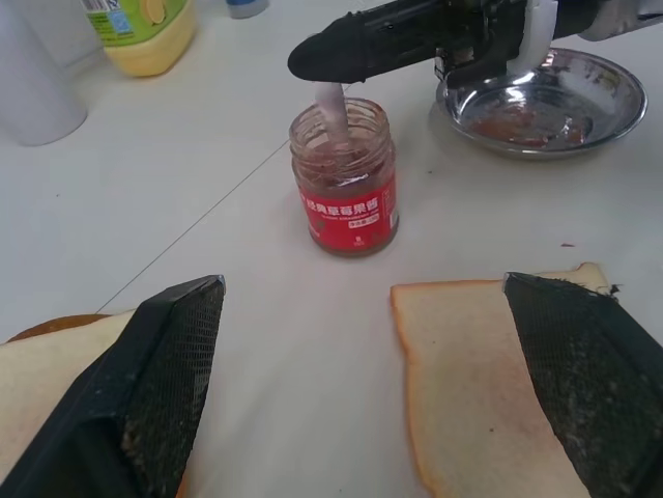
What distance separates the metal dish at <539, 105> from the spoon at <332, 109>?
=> distance from the metal dish at <539, 105> to the spoon at <332, 109> is roughly 19.8 centimeters
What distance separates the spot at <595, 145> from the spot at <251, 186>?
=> distance from the spot at <595, 145> to the spot at <251, 186> is roughly 23.5 centimeters
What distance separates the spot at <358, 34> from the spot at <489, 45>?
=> distance from the spot at <358, 34> to the spot at <489, 45> is roughly 5.9 centimeters
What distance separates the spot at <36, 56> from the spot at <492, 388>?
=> distance from the spot at <36, 56> to the spot at <492, 388> is roughly 45.6 centimeters
